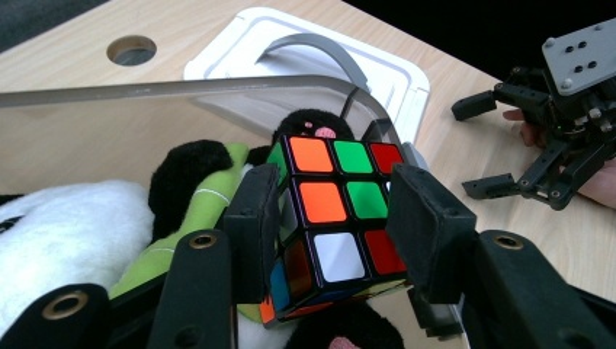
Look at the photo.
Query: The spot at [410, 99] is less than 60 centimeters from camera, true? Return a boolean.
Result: true
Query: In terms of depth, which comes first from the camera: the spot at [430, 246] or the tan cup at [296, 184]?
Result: The camera can't see the tan cup from here.
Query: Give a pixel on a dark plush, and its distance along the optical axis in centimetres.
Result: [313, 124], 16.1 centimeters
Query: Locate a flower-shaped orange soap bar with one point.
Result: I can't see the flower-shaped orange soap bar here.
